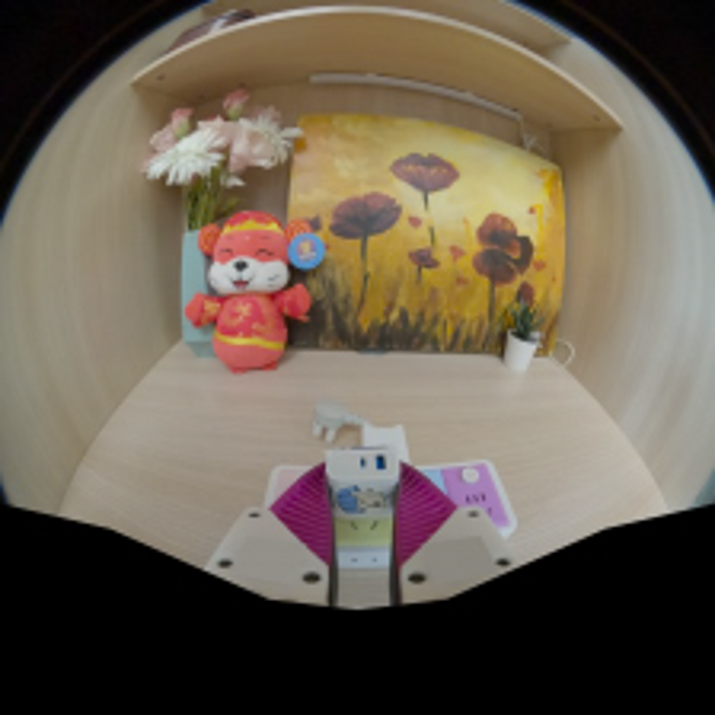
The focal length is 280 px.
What's the camera-distance offset of pixel <365, 285> beyond pixel <381, 435>?
[A] 10 cm
[B] 17 cm
[C] 28 cm
[D] 45 cm
Answer:
[B] 17 cm
How far back from the lens is pixel <186, 346>?
[A] 26 cm
[B] 45 cm
[C] 15 cm
[D] 9 cm
Answer:
[B] 45 cm
Do you think pixel <518, 550> or pixel <384, 186> is closer to the camera?
[A] pixel <384, 186>
[B] pixel <518, 550>
Answer:
[B] pixel <518, 550>
please estimate depth for pixel <158, 336>
[A] 26 cm
[B] 40 cm
Answer:
[B] 40 cm
How far off is pixel <279, 381> from whoever took this picture?
[A] 37 cm
[B] 80 cm
[C] 54 cm
Answer:
[A] 37 cm
how far is it pixel <518, 550> to pixel <381, 435>
[A] 26 cm
[B] 17 cm
Answer:
[B] 17 cm
